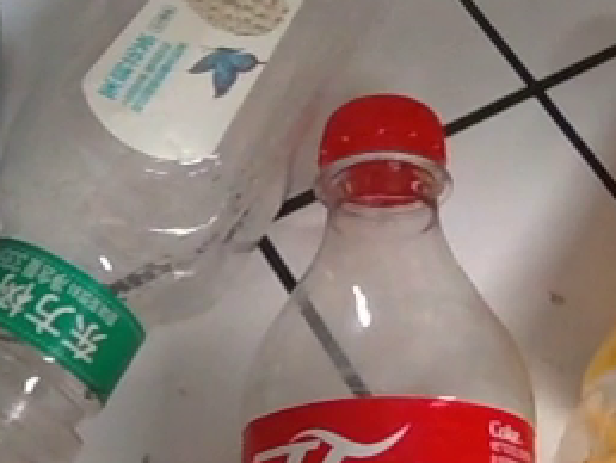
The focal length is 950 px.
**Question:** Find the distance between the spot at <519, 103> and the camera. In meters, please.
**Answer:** 0.289 meters

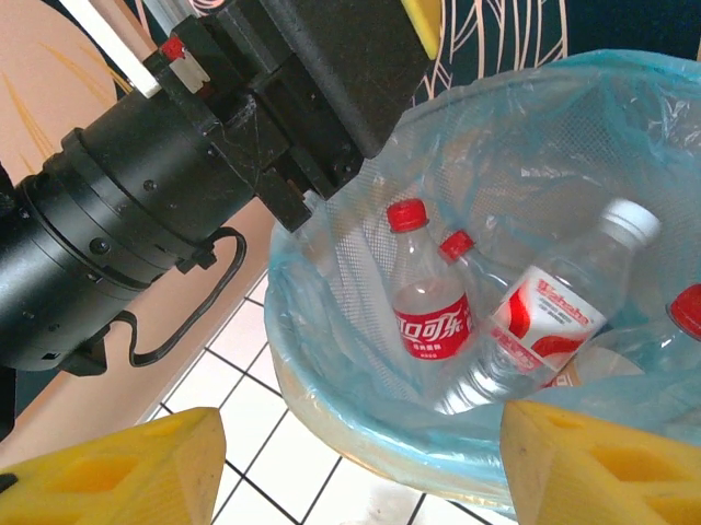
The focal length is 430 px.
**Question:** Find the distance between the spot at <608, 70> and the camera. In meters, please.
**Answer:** 0.252 meters

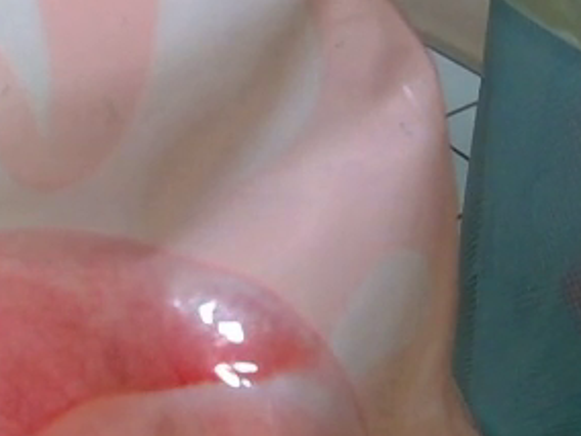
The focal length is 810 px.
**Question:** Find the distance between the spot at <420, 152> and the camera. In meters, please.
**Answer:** 0.063 meters

